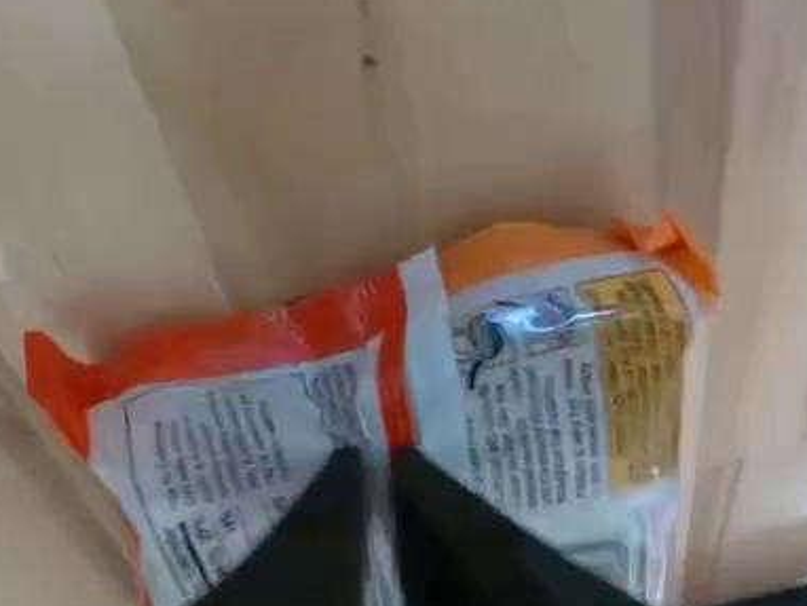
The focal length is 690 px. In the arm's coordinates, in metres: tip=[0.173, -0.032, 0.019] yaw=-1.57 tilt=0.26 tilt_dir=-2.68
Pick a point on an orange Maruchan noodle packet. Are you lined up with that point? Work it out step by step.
Orange Maruchan noodle packet: at (495, 395)
Going straight down, the gripper lands at: (351, 360)
Offset right in the picture ≈ 0.019 m
Offset up in the picture ≈ 0.010 m (measured parallel to the ground, though from here the point appears below the landing spot)
Picture right, in the arm's axes = (cos(yaw), sin(yaw)) = (cos(-1.57), sin(-1.57)) = (0.001, -1.000)
Picture up, in the arm's axes = (-sin(yaw), cos(yaw)) = (1.000, 0.001)
Move = offset right * picture right + offset up * picture up = 0.019 * (0.001, -1.000) + 0.010 * (1.000, 0.001) = (0.010, -0.019) m
Goal = tip + move = (0.173, -0.032) + (0.010, -0.019) = (0.183, -0.051) m
Distance to move = sqrt(0.010^2 + (-0.019)^2) = 0.021 m
Lined up (within 0.02 m)? 0.021 >= 0.02, so no
